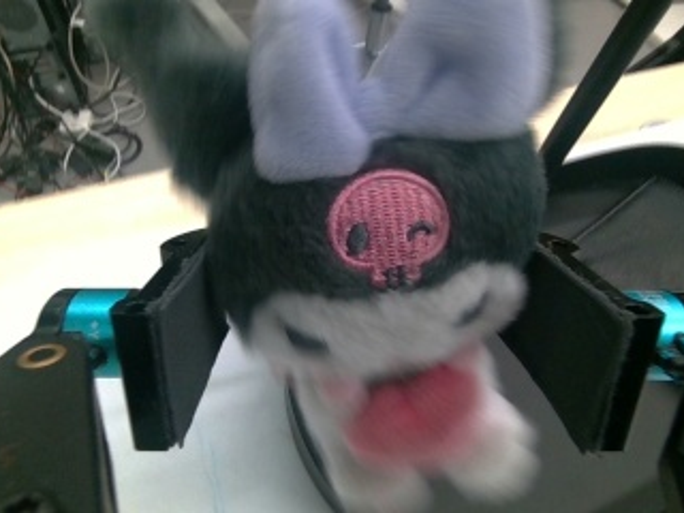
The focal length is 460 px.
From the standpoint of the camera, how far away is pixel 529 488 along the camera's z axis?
177 mm

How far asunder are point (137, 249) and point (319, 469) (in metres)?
0.136

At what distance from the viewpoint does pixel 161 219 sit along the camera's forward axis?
23.8 centimetres

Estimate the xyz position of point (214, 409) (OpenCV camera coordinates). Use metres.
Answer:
(-0.051, 0.062, 0.184)

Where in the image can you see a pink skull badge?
[387, 227]

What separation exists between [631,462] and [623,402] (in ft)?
0.472

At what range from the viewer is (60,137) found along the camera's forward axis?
1082 millimetres

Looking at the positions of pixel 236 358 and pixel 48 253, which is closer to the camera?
pixel 236 358

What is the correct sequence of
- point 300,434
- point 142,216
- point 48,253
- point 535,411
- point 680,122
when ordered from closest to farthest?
1. point 300,434
2. point 535,411
3. point 48,253
4. point 142,216
5. point 680,122

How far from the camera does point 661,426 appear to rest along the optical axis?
196 millimetres

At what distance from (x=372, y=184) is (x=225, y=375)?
139mm

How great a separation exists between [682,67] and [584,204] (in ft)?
0.805

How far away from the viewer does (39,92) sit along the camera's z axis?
3.527 ft

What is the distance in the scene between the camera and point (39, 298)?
204 mm

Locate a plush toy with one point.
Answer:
[383, 266]

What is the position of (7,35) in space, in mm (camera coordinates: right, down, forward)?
(-744, -493, 985)

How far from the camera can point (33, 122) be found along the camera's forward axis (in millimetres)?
1082

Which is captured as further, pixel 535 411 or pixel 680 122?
pixel 680 122

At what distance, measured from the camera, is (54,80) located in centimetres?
108.1
